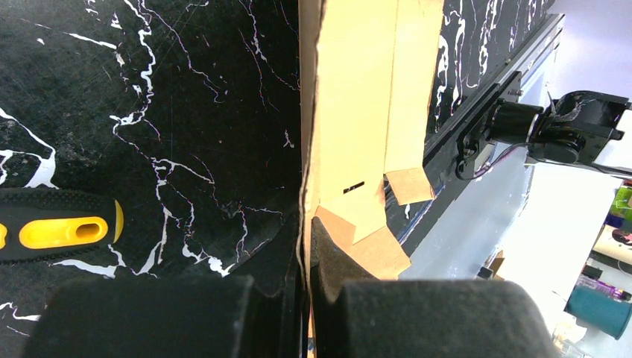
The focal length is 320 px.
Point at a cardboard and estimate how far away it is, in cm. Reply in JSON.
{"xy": [370, 39], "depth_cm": 26.2}
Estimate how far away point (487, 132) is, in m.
0.49
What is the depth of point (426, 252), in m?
0.51
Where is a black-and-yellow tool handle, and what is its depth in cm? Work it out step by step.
Location: (56, 221)
Opposite edges: (61, 189), (61, 253)
Span in pixels = 253 - 189 = 64 px
Actual span ≈ 2.6 cm
Distance = focal length × actual span / span in pixels = 320 × 2.6 / 64 = 13.0 cm
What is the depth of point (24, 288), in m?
0.15
